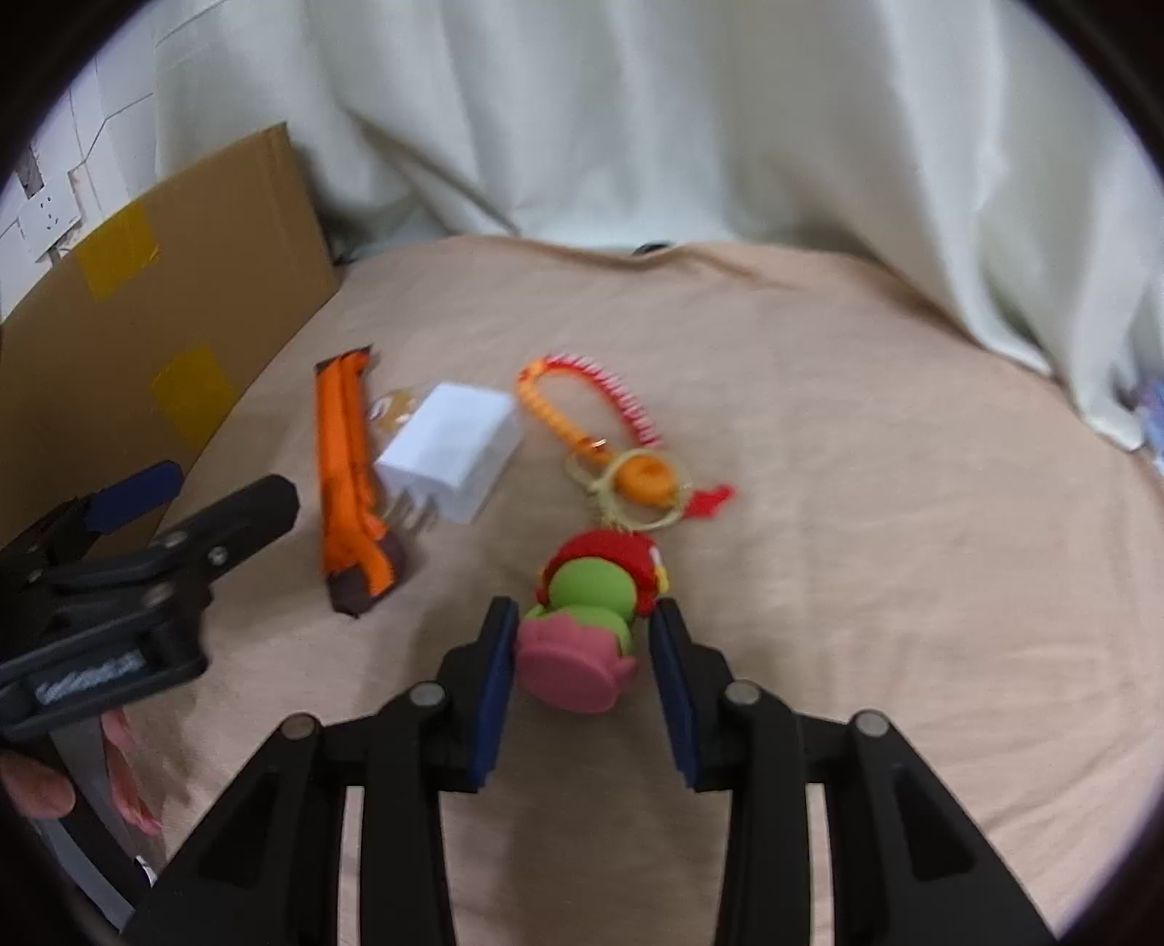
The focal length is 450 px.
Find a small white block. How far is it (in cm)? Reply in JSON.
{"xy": [450, 455], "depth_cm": 14.4}
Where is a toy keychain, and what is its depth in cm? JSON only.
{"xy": [644, 474], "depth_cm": 15.2}
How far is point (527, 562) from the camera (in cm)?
14.6
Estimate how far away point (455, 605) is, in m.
0.139
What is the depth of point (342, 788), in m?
0.064
